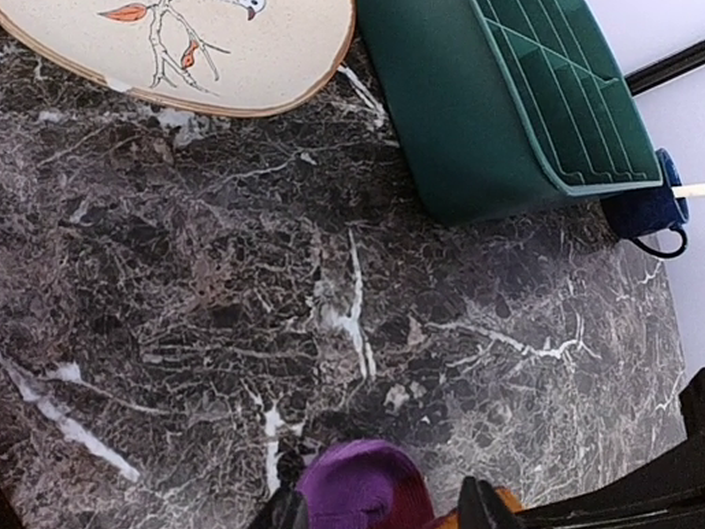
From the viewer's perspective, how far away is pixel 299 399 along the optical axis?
185 millimetres

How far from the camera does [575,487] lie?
0.988 ft

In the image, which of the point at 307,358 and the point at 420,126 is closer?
the point at 307,358

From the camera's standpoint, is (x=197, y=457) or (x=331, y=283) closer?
(x=197, y=457)

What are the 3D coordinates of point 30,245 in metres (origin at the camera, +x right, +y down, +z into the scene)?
(-0.109, -0.006, 0.134)

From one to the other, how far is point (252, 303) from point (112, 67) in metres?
0.107

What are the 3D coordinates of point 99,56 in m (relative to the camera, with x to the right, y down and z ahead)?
(-0.096, -0.077, 0.148)

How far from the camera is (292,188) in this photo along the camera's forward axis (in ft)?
0.692

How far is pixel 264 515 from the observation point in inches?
2.95

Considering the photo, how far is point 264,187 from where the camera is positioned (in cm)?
20.2

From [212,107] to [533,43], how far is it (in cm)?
23.7

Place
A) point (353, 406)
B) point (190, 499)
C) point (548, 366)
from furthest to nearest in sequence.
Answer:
point (548, 366), point (353, 406), point (190, 499)

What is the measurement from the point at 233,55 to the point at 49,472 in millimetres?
182

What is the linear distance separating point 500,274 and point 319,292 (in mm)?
145

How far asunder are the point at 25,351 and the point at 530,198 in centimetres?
22.4

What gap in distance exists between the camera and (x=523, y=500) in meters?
0.257

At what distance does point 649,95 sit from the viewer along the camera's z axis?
0.693 meters

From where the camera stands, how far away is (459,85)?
220mm

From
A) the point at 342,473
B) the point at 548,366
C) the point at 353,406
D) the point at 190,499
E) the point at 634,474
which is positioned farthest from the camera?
the point at 548,366

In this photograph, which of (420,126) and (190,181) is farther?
(420,126)

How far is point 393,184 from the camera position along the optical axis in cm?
25.6

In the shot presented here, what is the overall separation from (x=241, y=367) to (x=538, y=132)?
20.3cm

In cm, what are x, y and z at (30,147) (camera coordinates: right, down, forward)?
(-11.7, -4.1, 14.0)
